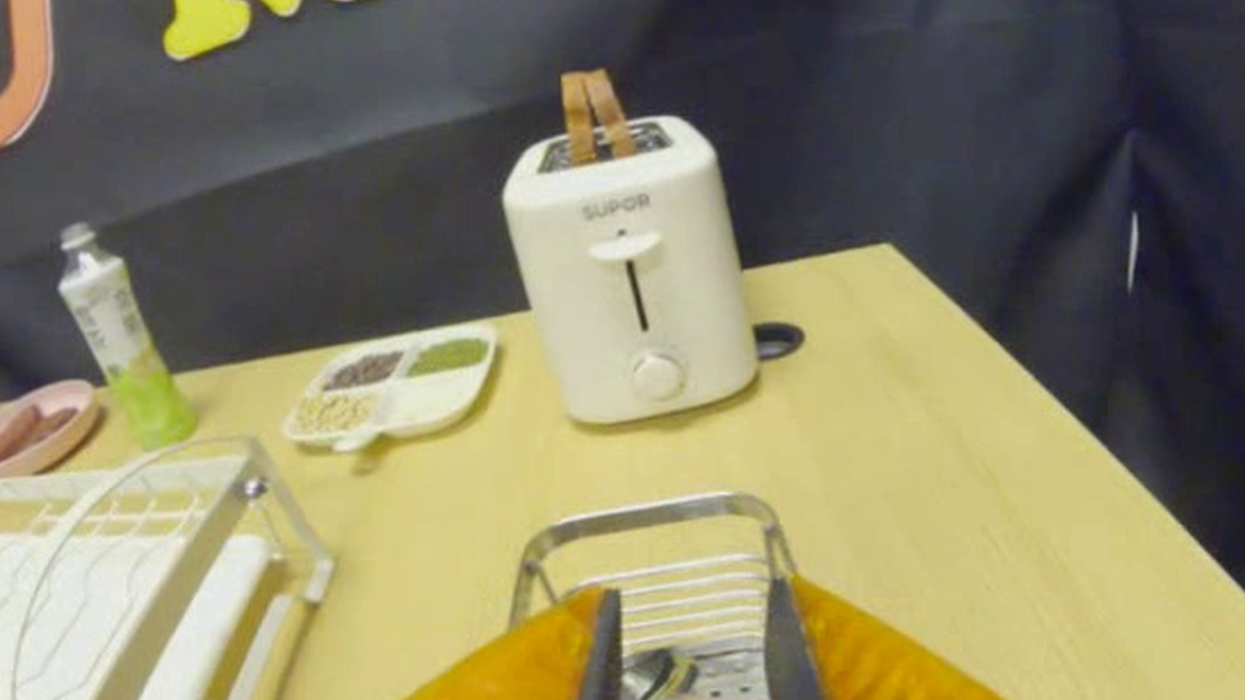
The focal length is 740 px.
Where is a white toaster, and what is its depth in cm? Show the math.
Pixel: (625, 215)
Endpoints: (528, 294), (735, 247)
Apparent size = √((735 - 528)² + (294 - 247)²) = 212 px
Physical size ≈ 11.2 cm
Distance from the camera = focal length × physical size / apparent size = 740 × 11.2 / 212 = 39.1 cm
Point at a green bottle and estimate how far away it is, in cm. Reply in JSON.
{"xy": [96, 283], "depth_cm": 42.3}
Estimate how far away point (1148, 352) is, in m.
0.735
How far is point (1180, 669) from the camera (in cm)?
17.5
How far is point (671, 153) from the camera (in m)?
0.378
